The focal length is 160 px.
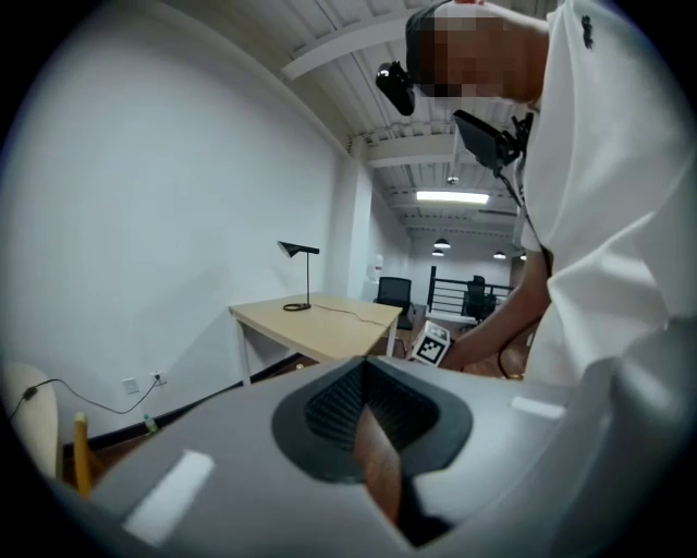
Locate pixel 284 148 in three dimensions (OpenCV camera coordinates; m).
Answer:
(-0.571, -1.127, 1.153)

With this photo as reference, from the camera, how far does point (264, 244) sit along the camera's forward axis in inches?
46.49

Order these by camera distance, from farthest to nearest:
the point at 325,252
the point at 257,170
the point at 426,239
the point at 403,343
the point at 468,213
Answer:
1. the point at 426,239
2. the point at 468,213
3. the point at 403,343
4. the point at 325,252
5. the point at 257,170

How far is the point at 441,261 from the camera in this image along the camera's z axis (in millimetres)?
5020

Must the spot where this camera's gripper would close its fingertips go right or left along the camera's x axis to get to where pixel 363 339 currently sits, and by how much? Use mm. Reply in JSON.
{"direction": "right", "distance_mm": 52}

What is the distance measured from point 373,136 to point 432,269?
3533 mm

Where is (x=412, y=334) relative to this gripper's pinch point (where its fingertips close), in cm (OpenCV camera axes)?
(103.4, 89.1, 250.8)

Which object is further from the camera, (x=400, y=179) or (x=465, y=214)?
(x=465, y=214)

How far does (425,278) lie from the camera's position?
17.220 ft

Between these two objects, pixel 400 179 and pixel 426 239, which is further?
pixel 426 239

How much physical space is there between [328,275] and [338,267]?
15.3 centimetres

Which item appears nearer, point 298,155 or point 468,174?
point 298,155

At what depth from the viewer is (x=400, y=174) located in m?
2.80

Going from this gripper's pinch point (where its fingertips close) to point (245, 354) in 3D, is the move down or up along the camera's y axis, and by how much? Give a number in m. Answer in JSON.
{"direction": "down", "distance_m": 0.517}

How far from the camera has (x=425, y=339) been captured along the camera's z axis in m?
0.34

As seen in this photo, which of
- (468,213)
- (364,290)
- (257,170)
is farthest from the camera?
(468,213)

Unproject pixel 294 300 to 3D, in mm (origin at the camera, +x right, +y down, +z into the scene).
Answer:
(-479, 186, 1355)

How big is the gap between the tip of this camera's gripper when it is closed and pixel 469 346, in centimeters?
35.5

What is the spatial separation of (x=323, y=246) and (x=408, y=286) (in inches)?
49.94

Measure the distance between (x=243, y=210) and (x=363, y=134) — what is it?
6.382 feet

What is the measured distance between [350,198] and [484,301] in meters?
3.09

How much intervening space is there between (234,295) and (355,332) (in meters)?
0.88

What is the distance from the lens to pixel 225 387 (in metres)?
0.94

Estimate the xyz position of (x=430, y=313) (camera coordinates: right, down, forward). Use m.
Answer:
(1.853, 0.809, 3.552)

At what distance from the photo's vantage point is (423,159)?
1.76 metres

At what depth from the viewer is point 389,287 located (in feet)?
7.53

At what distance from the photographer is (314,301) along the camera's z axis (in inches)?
54.88
